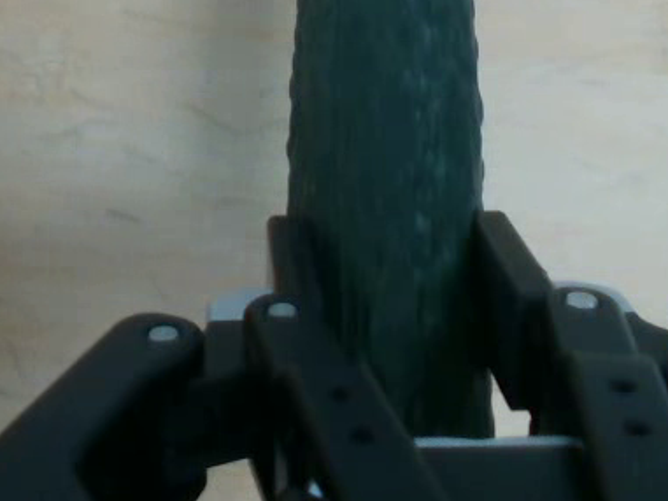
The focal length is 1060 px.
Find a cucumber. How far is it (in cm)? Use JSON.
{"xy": [384, 67], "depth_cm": 18.9}
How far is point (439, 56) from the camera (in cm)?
19.1
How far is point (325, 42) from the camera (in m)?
0.197
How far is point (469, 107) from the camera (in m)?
0.191
